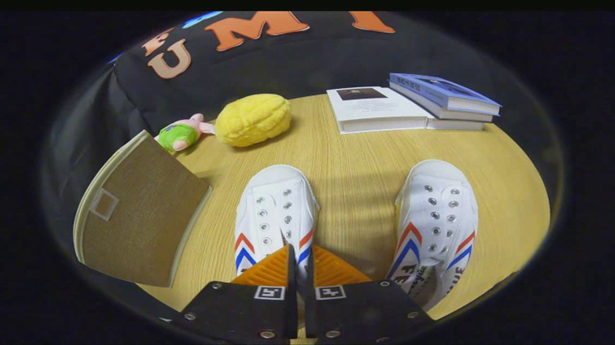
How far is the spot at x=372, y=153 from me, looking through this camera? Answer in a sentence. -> The camera sees the spot at x=372, y=153 at a depth of 0.244 meters.
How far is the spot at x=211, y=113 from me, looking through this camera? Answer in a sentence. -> The camera sees the spot at x=211, y=113 at a depth of 0.699 meters.
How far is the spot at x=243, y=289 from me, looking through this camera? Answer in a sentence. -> The camera sees the spot at x=243, y=289 at a depth of 0.063 meters.
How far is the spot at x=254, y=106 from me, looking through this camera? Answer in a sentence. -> The camera sees the spot at x=254, y=106 at a depth of 0.287 meters.
